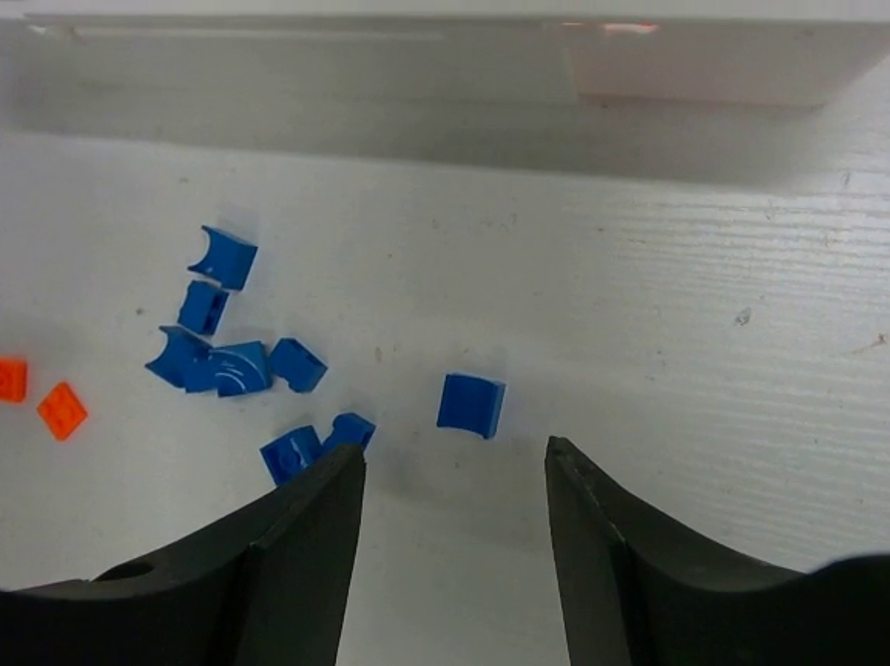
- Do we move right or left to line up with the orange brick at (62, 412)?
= left
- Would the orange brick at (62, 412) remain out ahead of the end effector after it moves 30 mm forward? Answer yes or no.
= yes
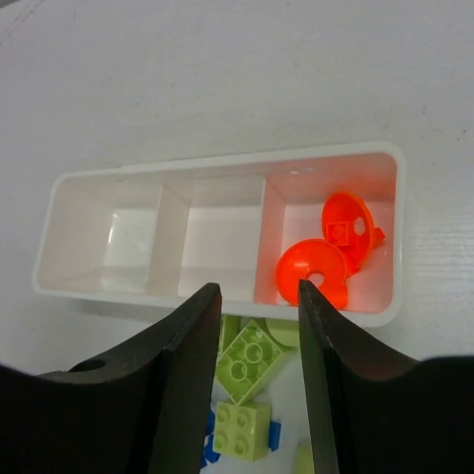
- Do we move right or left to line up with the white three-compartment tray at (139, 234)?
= left
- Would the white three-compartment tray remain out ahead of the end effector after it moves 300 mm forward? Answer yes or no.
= no
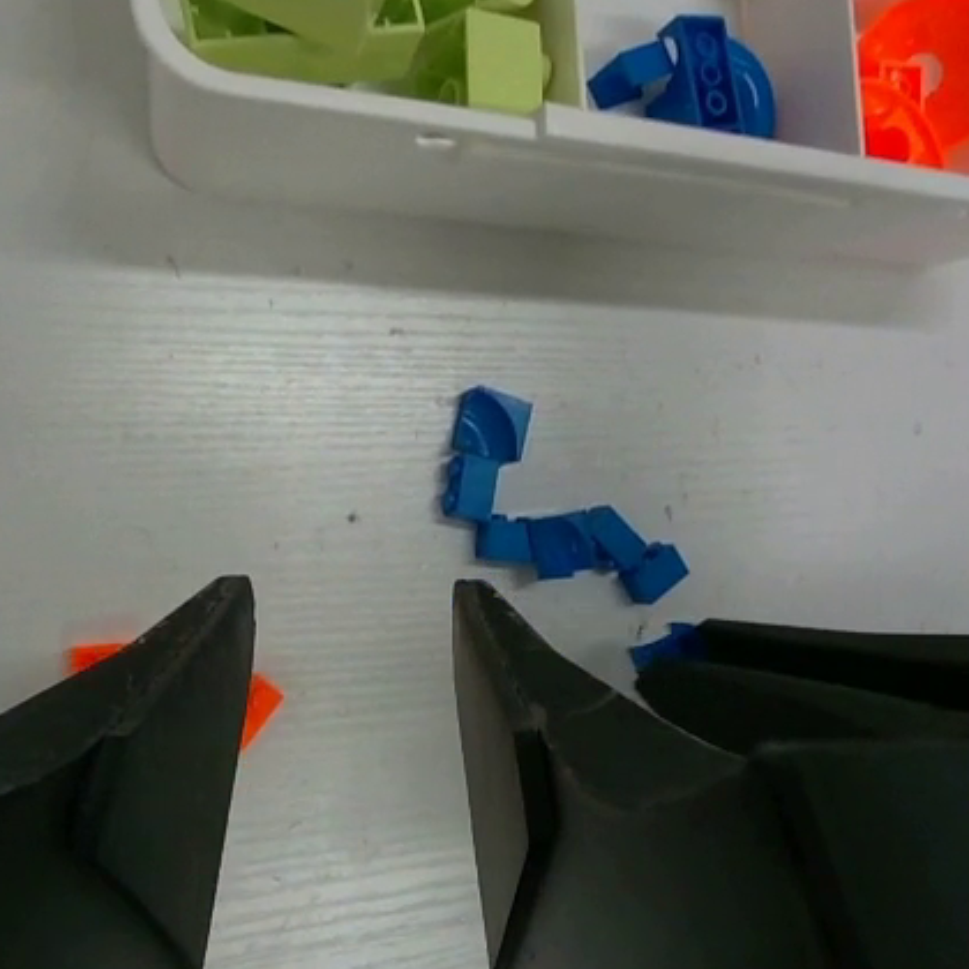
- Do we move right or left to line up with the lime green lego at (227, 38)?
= left
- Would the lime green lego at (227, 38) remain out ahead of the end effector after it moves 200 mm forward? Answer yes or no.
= no
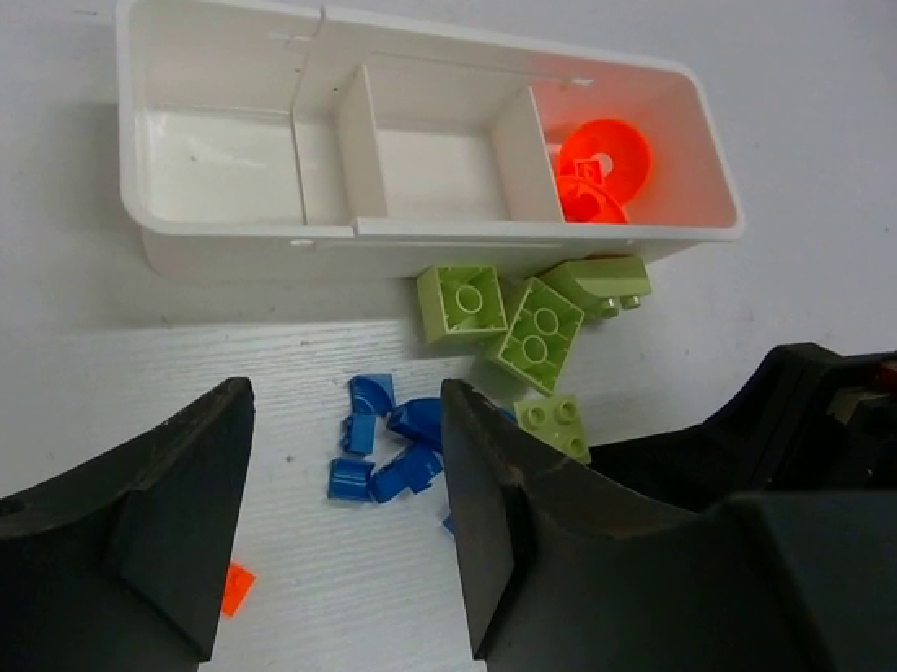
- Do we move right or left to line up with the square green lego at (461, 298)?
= right
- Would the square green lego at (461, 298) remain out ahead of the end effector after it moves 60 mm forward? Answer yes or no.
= yes
